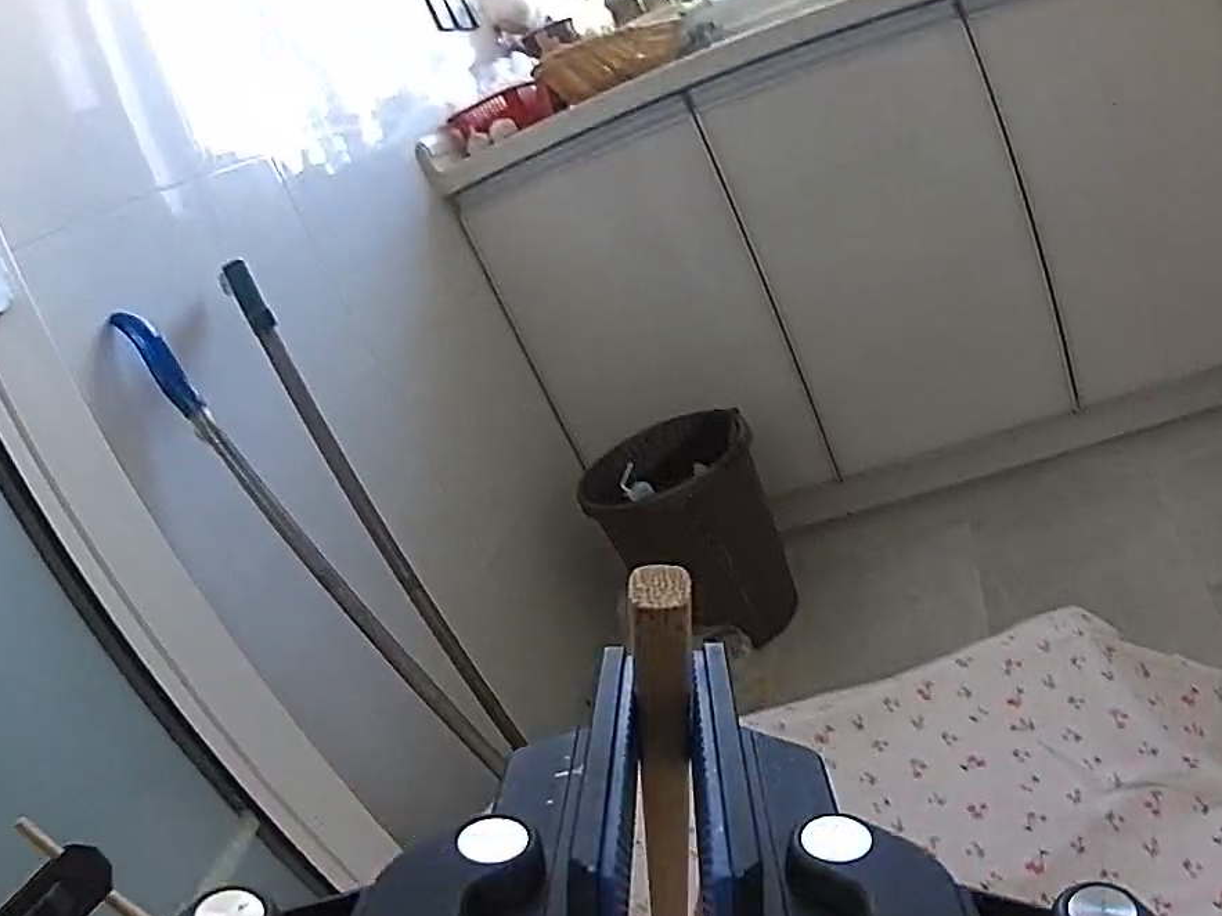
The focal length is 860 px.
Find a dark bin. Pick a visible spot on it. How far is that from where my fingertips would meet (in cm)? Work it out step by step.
Where the fingertips would meet: at (672, 702), depth ≈ 12.9 cm
Dark bin: at (707, 522), depth ≈ 110.3 cm
Ahead = object depth − fingertip depth = 110.3 − 12.9 = 97.4 cm
Right of the fingertips ≈ 5.3 cm
Down from the fingertips ≈ 3.5 cm
Total distance = √(ahead² + right² + down²) = √(97.4² + 5.3² + 3.5²) = 97.6 cm
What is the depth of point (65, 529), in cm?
44.0
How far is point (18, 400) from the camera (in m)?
0.426
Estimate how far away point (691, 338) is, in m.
1.279
